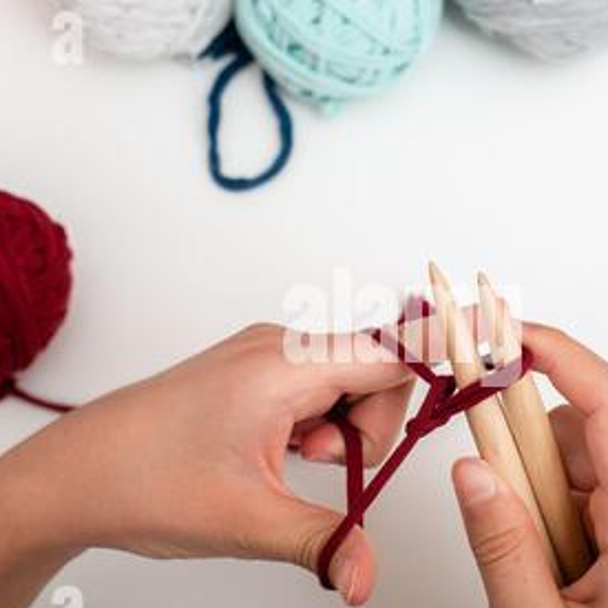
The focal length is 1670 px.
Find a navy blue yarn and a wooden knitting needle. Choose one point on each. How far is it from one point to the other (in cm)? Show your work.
Navy blue yarn: pixel (217, 113), depth ~ 66.5 cm
Wooden knitting needle: pixel (487, 410), depth ~ 49.6 cm
Difference in the image plane ~ 15.0 cm
Depth difference = 66.5 - 49.6 = 16.9 cm
Distance = sqrt(difference in the image plane**2 + depth difference**2) = sqrt(15.0**2 + 16.9**2) = 22.6 cm
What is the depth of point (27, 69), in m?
0.672
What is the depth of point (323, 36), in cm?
61.5
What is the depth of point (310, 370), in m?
0.509
